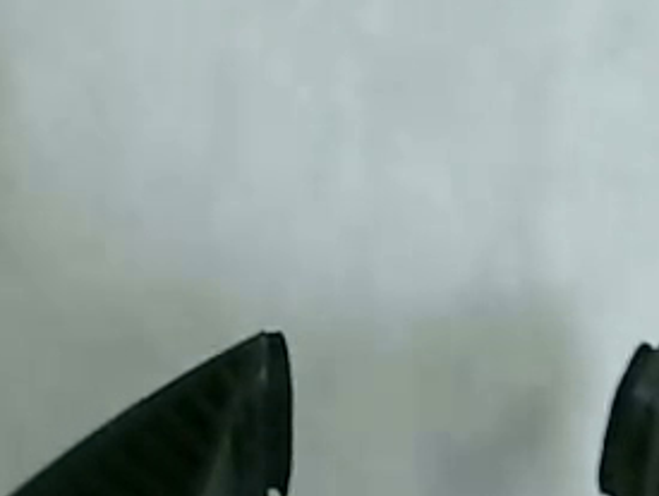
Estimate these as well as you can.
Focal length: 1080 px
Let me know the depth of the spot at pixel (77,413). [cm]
13.9 centimetres.
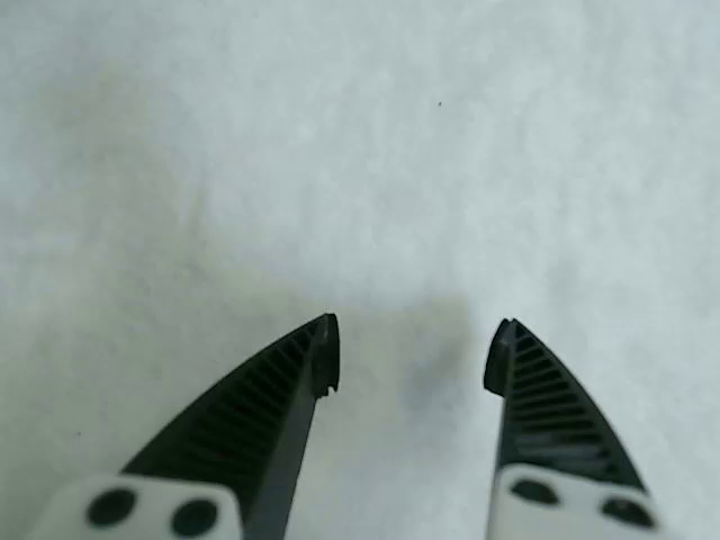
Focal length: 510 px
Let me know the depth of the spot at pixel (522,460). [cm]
8.5 centimetres.
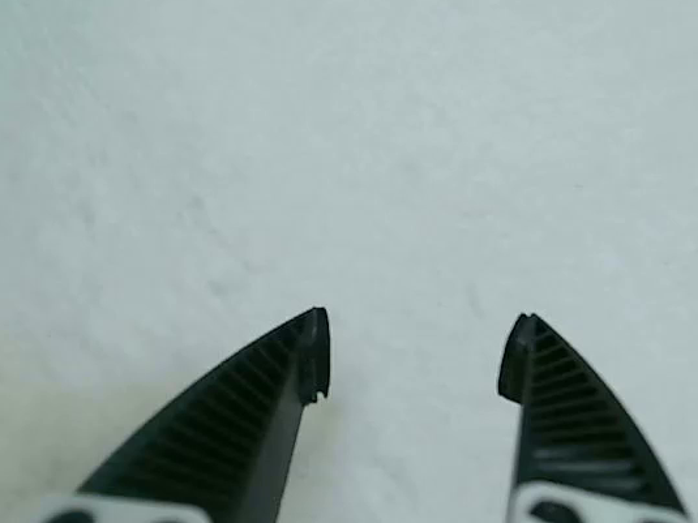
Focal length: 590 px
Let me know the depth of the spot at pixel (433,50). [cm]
23.9 centimetres.
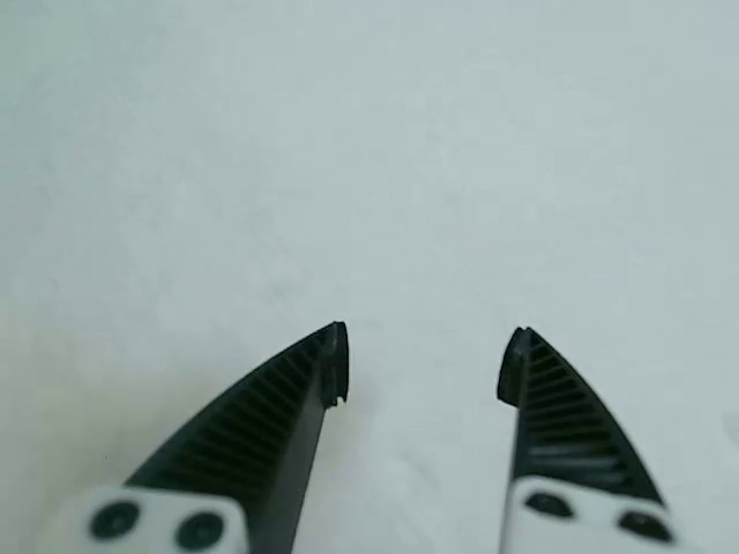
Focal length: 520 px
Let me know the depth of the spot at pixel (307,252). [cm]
22.3 centimetres.
